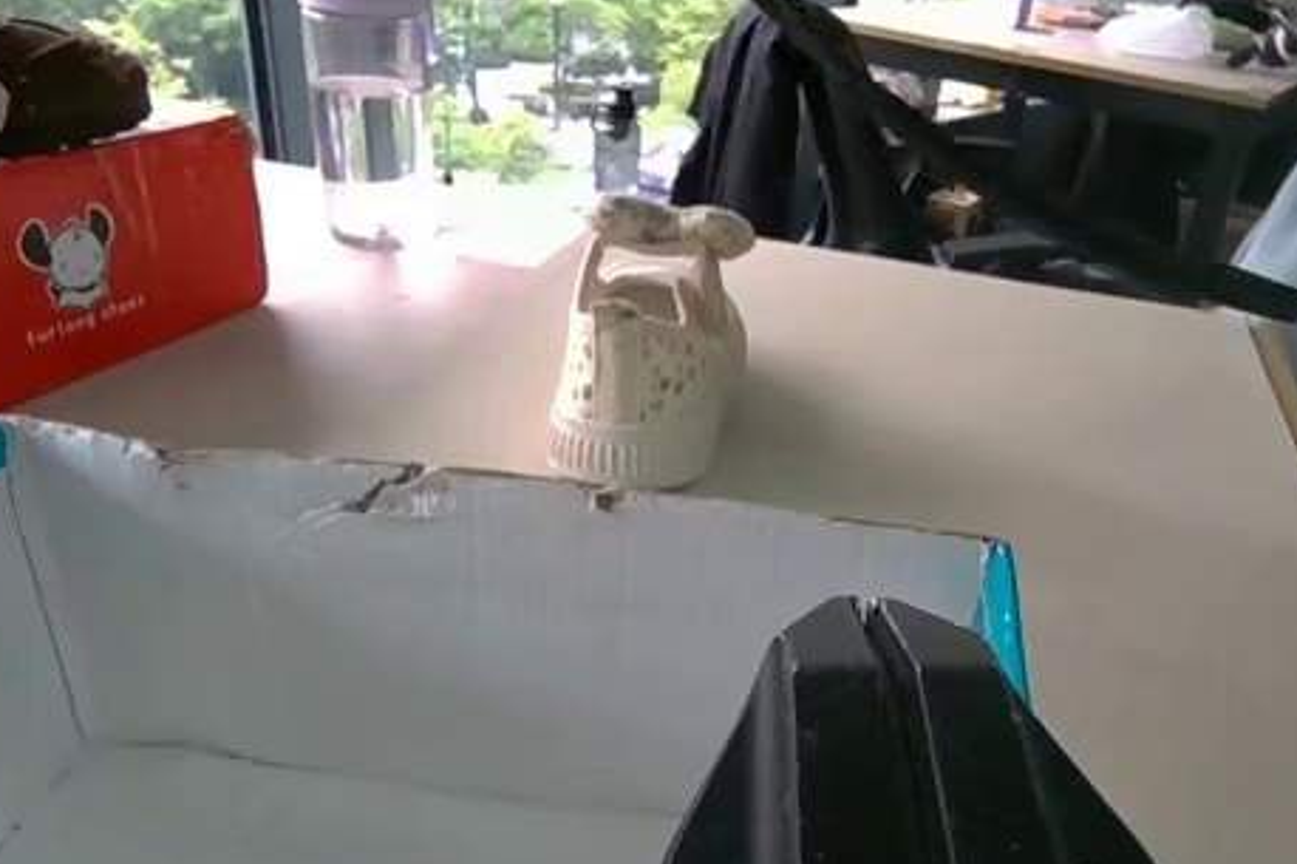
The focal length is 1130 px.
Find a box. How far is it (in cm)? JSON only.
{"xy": [21, 276], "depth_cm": 41.4}
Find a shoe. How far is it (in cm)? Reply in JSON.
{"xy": [655, 341], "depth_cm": 39.2}
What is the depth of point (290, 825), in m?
0.25
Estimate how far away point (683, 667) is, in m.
0.24
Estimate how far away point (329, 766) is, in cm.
26.6
